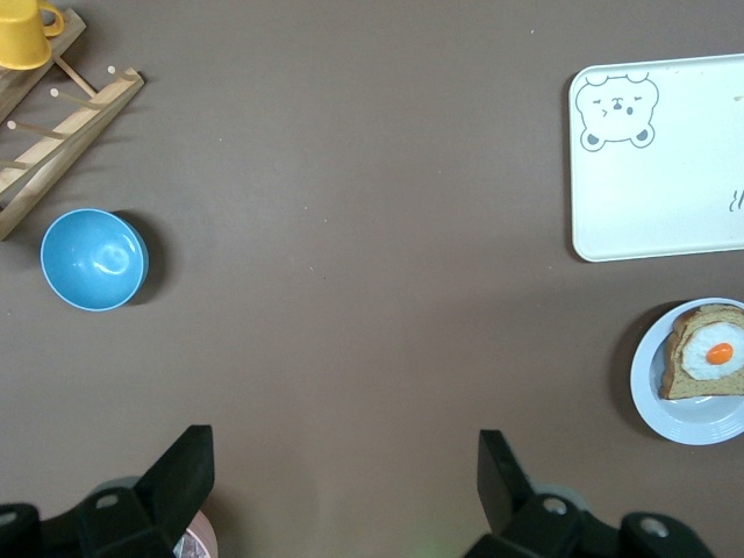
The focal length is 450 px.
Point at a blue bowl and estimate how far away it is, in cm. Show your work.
Location: (94, 255)
Endpoints: (55, 221), (131, 296)
Apparent size = sqrt((131 - 55)**2 + (296 - 221)**2) = 107 px
True size ~ 13.3 cm
Distance from the camera = focal length * true size / apparent size = 450 * 13.3 / 107 = 55.9 cm
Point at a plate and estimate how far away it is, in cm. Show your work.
Location: (657, 127)
Endpoints: (655, 60), (660, 254)
Apparent size = sqrt((660 - 655)**2 + (254 - 60)**2) = 194 px
True size ~ 26.8 cm
Distance from the camera = focal length * true size / apparent size = 450 * 26.8 / 194 = 62.2 cm
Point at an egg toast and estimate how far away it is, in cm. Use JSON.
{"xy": [703, 360], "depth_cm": 62.8}
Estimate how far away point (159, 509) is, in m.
0.12
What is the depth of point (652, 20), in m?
0.61
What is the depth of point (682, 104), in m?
0.62
